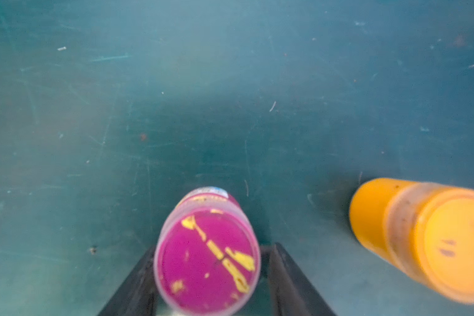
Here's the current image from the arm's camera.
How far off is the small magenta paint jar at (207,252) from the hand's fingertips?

4.4cm away.

